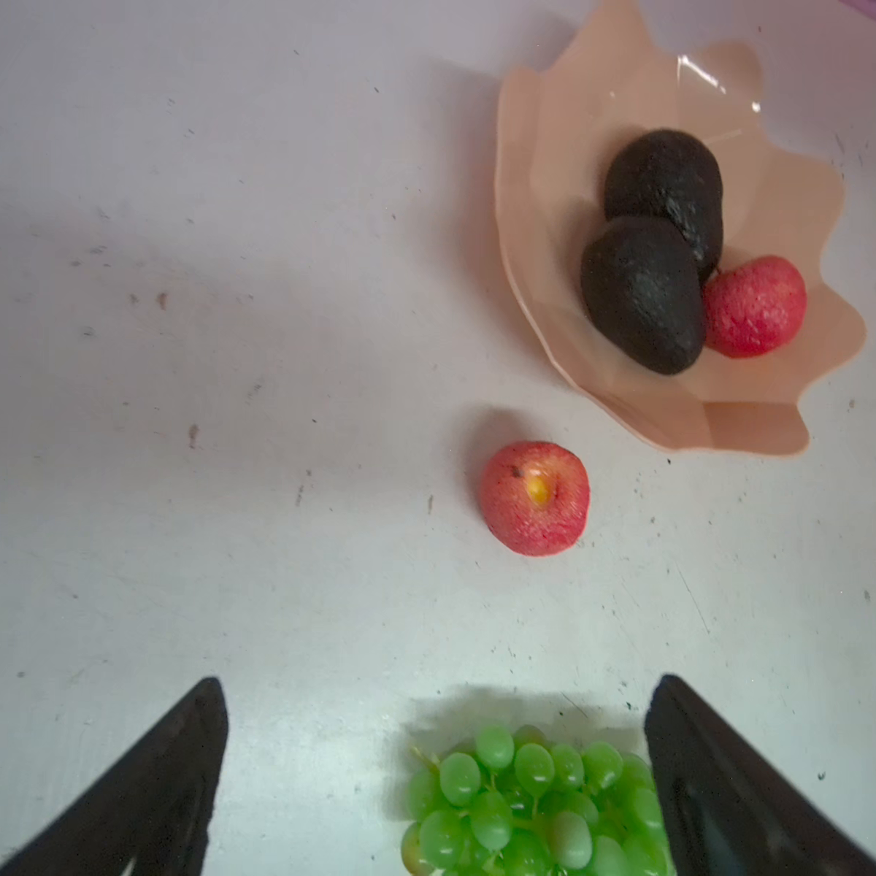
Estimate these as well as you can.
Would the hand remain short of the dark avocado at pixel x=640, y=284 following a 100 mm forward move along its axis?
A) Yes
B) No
A
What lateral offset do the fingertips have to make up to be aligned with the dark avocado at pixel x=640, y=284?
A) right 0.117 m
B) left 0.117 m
A
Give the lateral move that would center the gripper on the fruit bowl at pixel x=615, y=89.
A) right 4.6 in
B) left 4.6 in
A
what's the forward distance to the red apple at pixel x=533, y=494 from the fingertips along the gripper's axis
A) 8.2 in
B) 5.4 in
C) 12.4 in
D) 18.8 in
B
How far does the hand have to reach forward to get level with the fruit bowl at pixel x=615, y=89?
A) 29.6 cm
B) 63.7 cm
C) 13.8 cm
A
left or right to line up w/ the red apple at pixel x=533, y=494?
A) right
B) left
A
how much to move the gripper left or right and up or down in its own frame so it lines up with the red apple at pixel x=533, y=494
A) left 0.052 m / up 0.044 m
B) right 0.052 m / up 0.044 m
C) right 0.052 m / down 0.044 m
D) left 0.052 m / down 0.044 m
C
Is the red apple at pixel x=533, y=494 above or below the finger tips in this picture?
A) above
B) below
A
